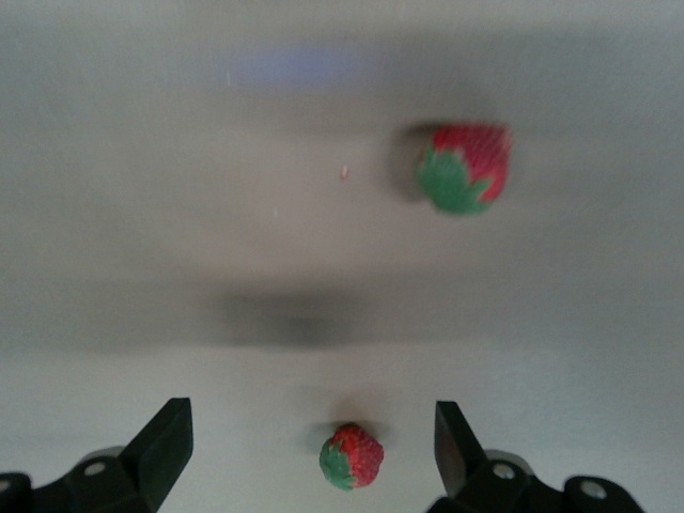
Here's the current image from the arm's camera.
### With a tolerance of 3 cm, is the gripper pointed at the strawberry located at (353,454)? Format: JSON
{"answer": false}

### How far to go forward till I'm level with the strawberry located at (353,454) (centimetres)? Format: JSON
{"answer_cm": 5.5}

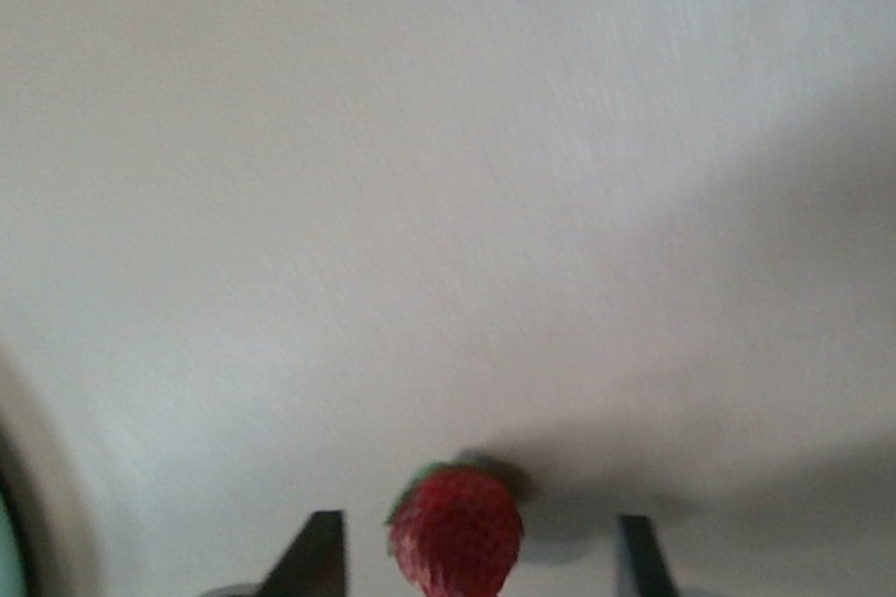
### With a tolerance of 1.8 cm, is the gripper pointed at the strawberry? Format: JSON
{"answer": true}

